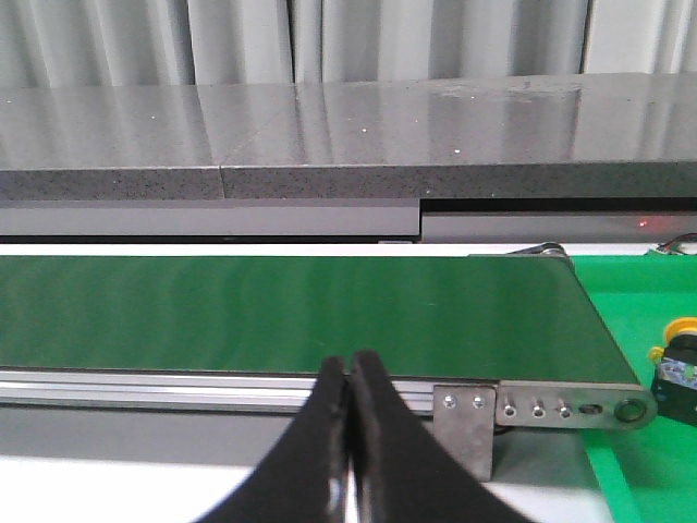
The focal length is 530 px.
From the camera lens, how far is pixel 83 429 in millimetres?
371

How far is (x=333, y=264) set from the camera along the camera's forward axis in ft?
1.40

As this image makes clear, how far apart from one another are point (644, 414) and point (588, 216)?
0.35 metres

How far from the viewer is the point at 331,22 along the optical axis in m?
1.10

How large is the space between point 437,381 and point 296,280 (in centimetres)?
14.8

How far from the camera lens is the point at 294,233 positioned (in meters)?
0.63

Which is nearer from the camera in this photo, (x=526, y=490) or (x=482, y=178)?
(x=526, y=490)

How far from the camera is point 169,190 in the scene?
0.61 m

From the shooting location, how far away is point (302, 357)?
1.044ft

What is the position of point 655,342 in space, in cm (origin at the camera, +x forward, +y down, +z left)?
(43.0, 7.5, -24.7)

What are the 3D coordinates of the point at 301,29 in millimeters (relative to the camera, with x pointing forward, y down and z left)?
(1119, -454, 91)

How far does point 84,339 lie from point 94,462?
0.257ft

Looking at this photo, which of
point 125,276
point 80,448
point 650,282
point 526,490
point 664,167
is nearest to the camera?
point 526,490

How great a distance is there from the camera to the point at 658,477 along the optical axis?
0.31 m

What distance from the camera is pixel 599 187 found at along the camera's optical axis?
0.56 meters

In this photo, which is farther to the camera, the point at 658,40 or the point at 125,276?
the point at 658,40

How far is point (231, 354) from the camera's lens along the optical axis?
0.32 metres

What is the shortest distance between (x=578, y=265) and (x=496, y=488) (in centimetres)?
25.2

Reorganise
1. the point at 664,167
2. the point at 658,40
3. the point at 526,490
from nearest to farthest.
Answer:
the point at 526,490 < the point at 664,167 < the point at 658,40

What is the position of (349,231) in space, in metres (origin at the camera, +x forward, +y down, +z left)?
(0.626, -0.020, -0.005)

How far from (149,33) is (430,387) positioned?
1.14 m

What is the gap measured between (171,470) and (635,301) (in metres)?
0.41

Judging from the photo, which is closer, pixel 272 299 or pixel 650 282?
pixel 272 299
